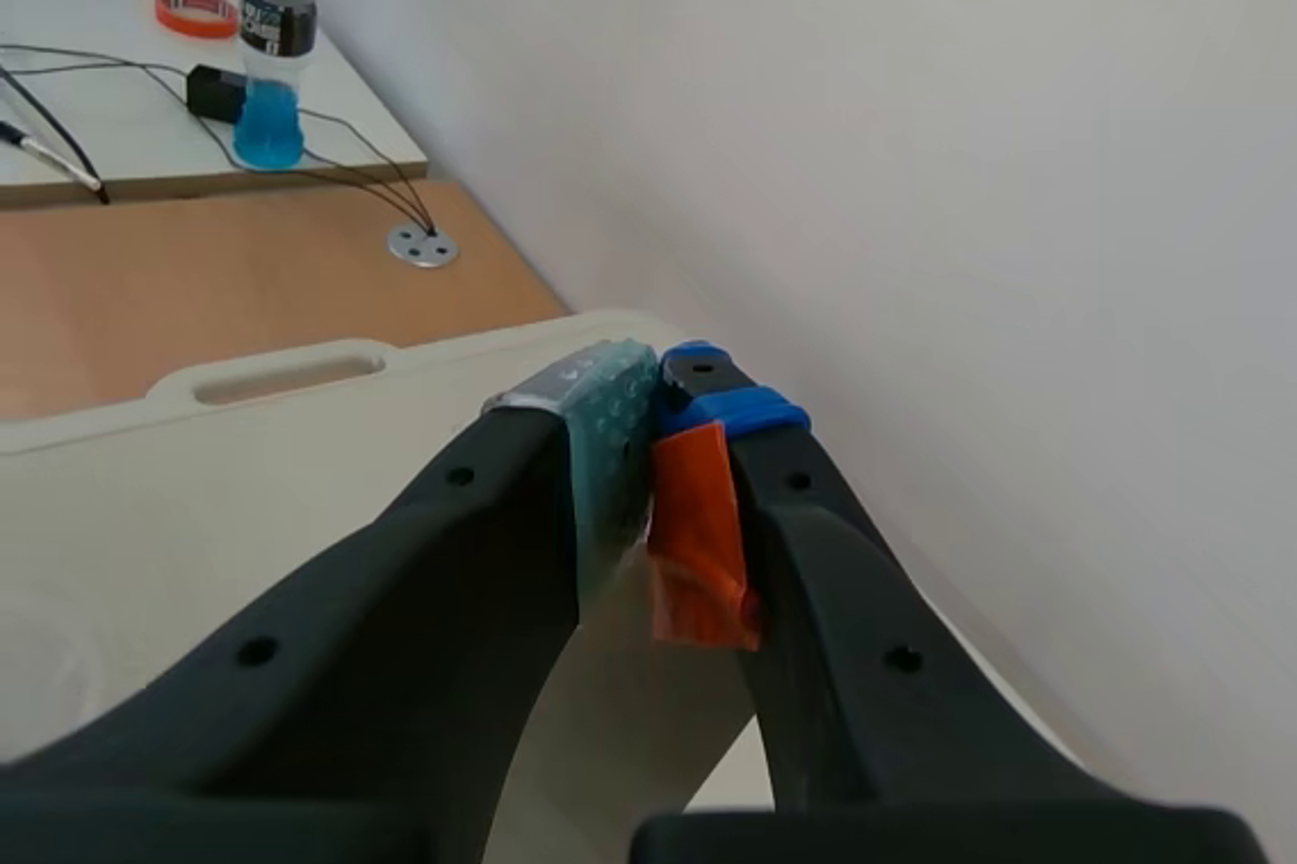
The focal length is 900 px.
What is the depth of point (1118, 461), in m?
0.591
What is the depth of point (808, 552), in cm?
7.9
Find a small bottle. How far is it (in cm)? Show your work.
Pixel: (281, 17)
Edge pixels: (245, 57), (306, 61)
Size in pixels = sqrt((306 - 245)**2 + (61 - 57)**2) = 61 px
True size ~ 5.9 cm
Depth = focal length * true size / size in pixels = 900 * 5.9 / 61 = 87.0 cm
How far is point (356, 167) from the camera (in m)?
1.007
